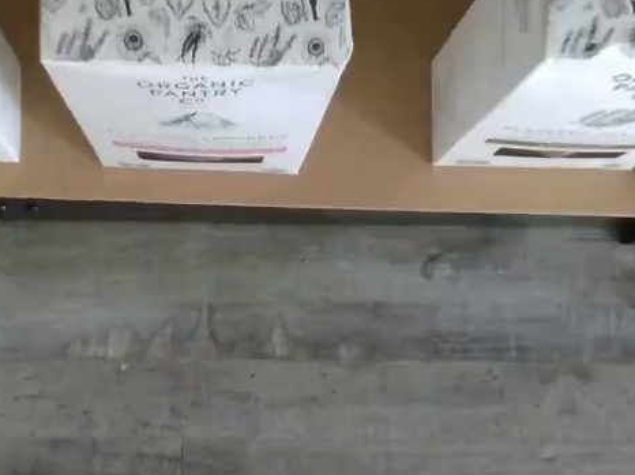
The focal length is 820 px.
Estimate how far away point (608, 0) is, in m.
0.320
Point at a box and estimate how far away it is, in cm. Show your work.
Location: (188, 63)
Endpoints: (45, 66), (345, 66)
Span in pixels = 345 - 45 = 300 px
True span ~ 11.7 cm
Depth = focal length * true span / span in pixels = 820 * 11.7 / 300 = 32.0 cm
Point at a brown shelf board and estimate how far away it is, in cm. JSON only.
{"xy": [369, 154], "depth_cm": 50.4}
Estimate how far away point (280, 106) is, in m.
0.368
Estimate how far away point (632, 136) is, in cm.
42.7
